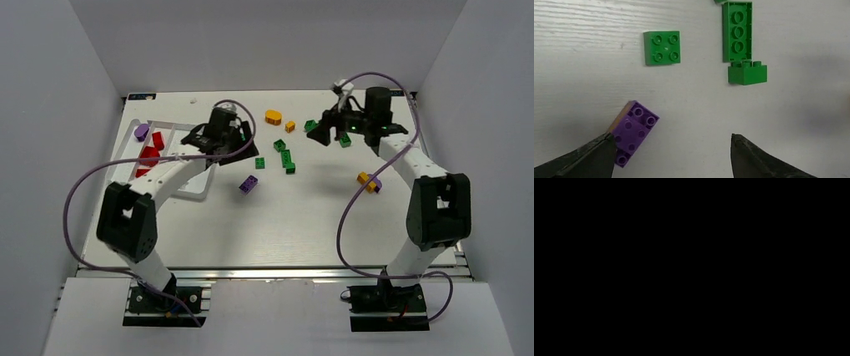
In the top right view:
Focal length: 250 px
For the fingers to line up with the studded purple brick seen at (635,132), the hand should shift 4.0 cm to the left.
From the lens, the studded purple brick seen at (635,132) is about 24.9 cm away.
